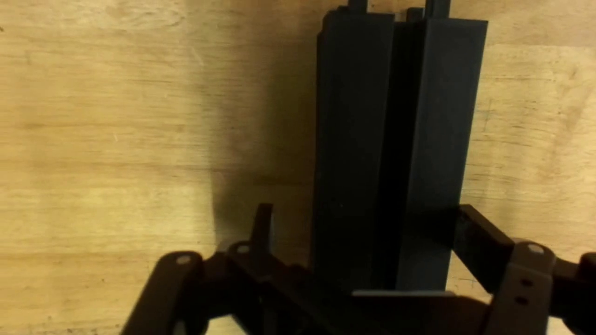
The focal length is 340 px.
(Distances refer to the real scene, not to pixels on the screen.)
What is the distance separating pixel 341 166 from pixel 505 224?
126 millimetres

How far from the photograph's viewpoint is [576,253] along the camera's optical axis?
0.219 m

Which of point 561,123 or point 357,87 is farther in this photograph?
point 561,123

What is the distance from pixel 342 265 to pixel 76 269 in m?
0.142

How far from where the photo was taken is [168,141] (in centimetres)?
17.3

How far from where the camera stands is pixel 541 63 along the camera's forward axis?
186 mm

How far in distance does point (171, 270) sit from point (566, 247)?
23.9 cm

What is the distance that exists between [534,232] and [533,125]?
0.068 m

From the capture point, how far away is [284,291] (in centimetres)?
8.8

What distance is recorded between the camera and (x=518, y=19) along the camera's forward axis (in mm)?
179

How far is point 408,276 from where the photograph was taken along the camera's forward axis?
0.536ft

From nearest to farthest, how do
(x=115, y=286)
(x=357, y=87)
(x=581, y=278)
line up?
(x=581, y=278) → (x=357, y=87) → (x=115, y=286)

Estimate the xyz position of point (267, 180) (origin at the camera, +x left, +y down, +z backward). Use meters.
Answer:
(0.017, 0.006, -0.184)

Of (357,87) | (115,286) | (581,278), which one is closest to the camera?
(581,278)

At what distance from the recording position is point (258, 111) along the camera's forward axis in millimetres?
175

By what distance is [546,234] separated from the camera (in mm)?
213

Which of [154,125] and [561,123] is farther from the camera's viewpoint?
[561,123]

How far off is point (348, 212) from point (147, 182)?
10.4 cm

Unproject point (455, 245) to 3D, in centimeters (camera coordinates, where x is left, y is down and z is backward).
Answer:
(-7.2, 3.5, -15.8)

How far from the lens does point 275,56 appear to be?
0.169 meters

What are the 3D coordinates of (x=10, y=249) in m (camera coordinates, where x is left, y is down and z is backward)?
(0.150, 0.042, -0.178)

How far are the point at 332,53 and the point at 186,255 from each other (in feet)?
0.309

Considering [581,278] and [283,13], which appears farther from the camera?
[283,13]
